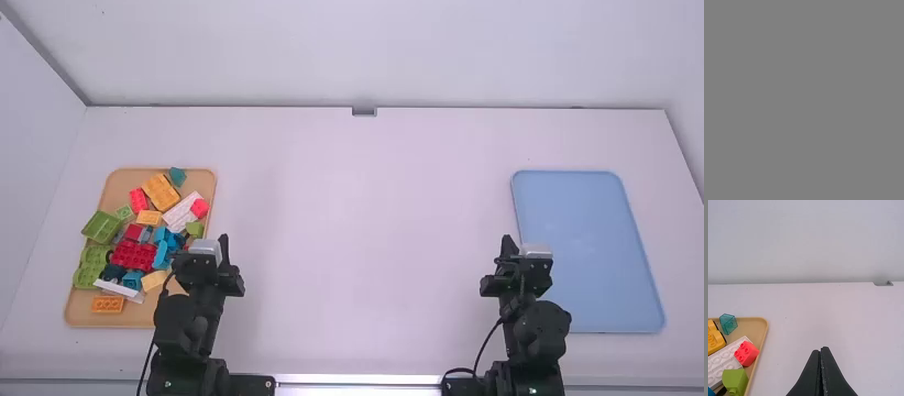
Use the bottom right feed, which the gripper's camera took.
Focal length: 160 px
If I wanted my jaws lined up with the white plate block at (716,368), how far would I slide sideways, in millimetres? The off-center distance of the white plate block at (716,368) from the gripper centerline is 176 millimetres to the left.
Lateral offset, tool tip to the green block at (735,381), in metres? The left/right gap between the gripper fingers and the green block at (735,381) measures 0.12 metres to the left.
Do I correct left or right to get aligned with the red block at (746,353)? Compared with the jaws, the red block at (746,353) is off to the left.
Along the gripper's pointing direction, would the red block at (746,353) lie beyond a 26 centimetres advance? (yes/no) No.
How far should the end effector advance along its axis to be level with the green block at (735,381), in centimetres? The approach depth from the fingertips to the green block at (735,381) is about 9 centimetres.
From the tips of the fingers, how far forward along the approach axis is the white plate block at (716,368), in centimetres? Projected onto the approach axis, the distance from the fingertips to the white plate block at (716,368) comes to 12 centimetres.
